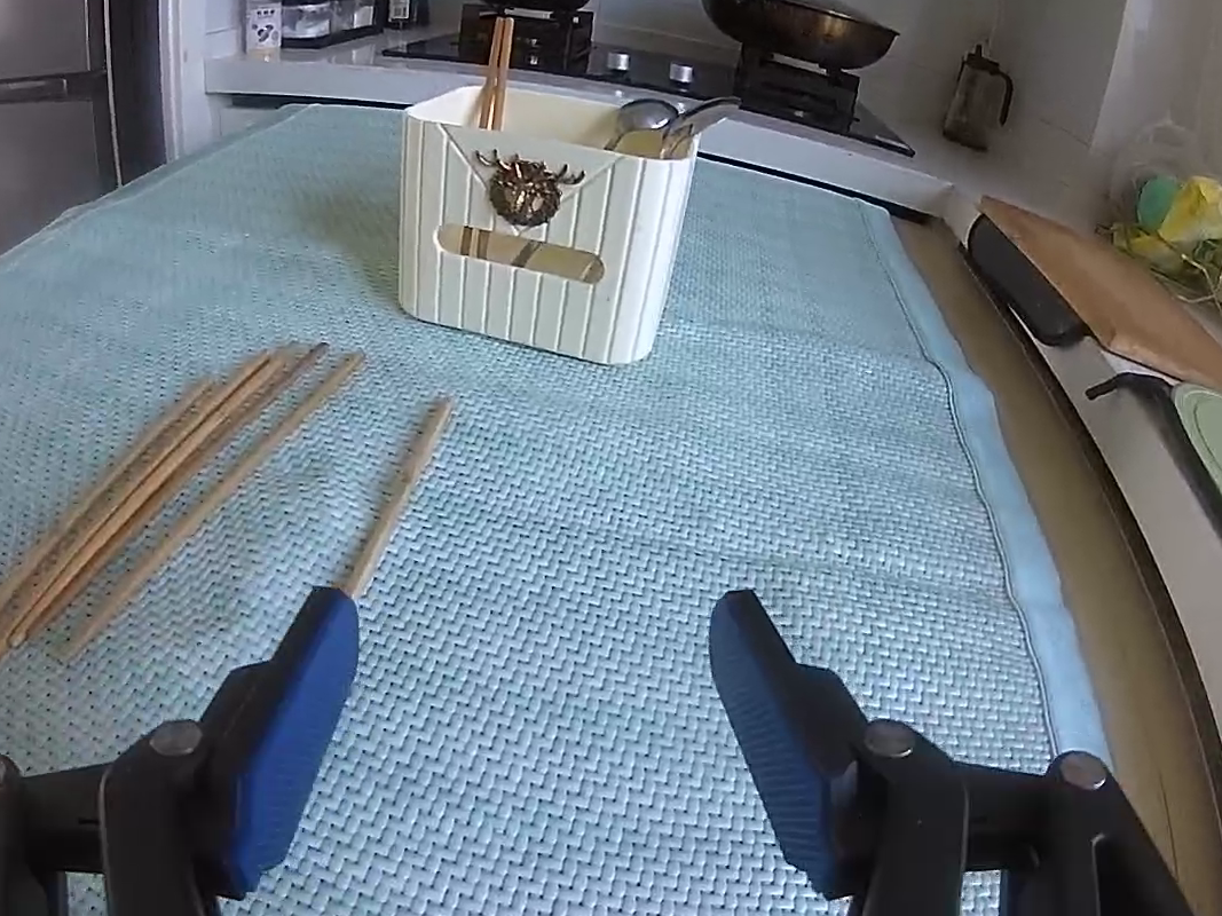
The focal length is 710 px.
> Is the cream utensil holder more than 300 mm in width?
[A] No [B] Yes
[A] No
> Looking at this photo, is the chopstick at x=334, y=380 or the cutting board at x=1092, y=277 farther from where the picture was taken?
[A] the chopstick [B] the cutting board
[B] the cutting board
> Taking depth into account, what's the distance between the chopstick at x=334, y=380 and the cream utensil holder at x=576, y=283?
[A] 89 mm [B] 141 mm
[B] 141 mm
